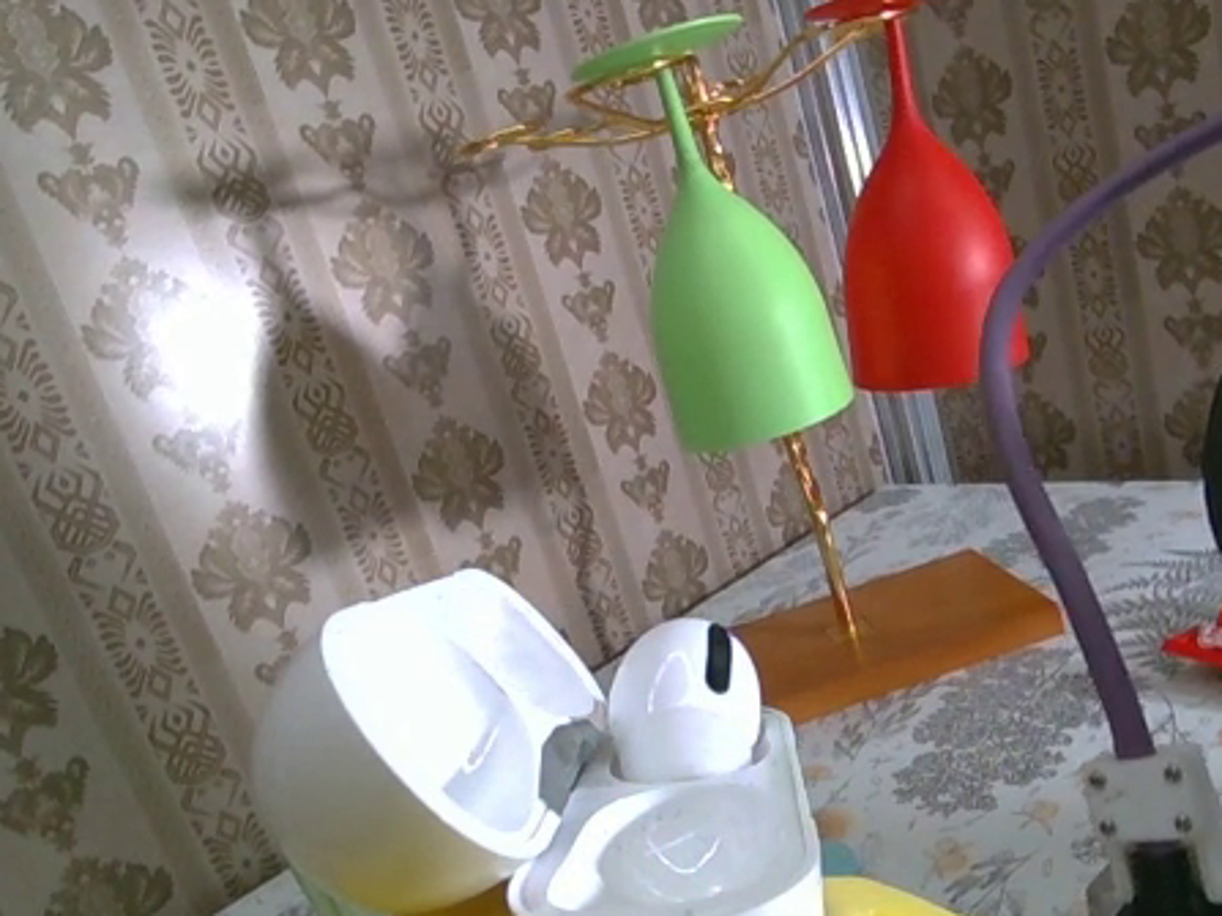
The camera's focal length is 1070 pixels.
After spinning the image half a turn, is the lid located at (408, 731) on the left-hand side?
no
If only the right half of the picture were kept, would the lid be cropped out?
yes
